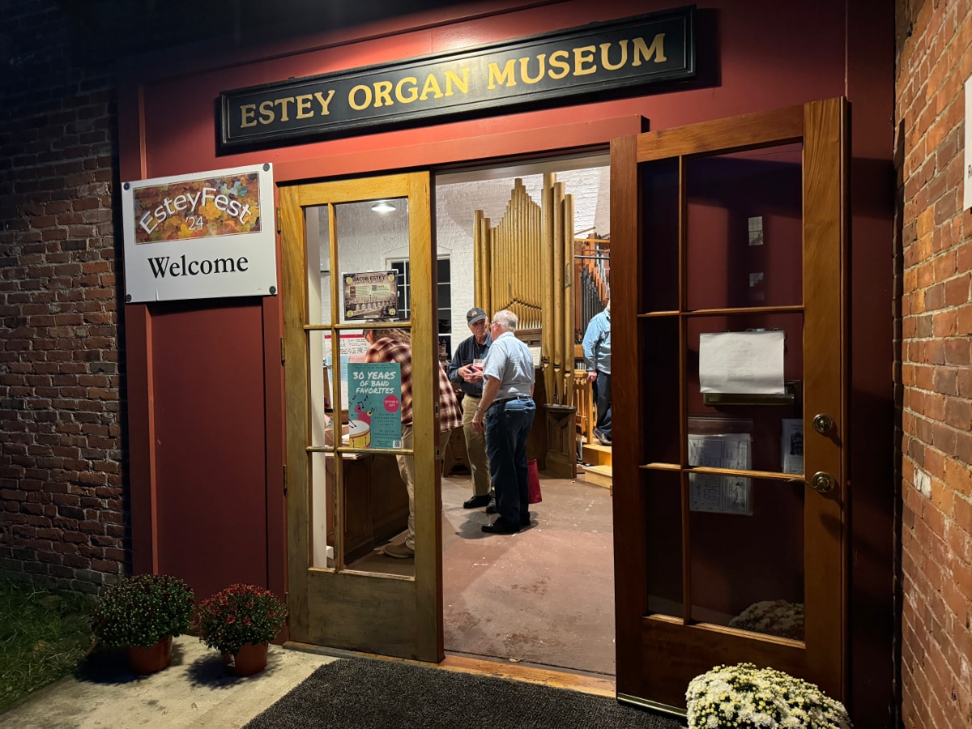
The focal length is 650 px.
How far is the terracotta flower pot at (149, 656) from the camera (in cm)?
298.0
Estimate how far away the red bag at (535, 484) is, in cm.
522.7
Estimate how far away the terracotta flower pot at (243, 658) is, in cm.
292.6
